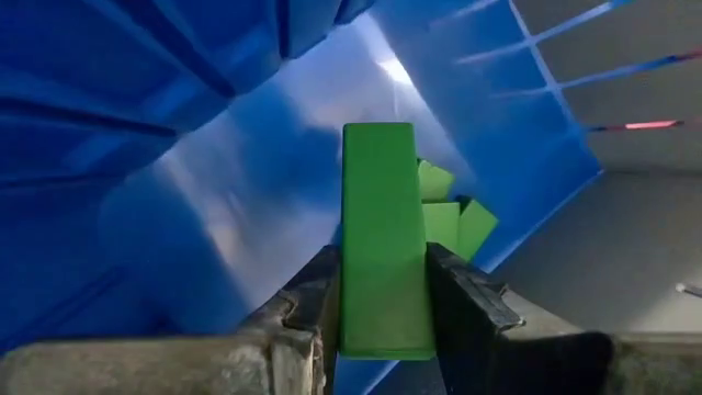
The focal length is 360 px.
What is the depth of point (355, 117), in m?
0.199
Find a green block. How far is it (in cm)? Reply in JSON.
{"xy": [386, 313], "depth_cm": 8.8}
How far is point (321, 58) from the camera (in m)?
0.192
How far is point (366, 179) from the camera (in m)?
0.108
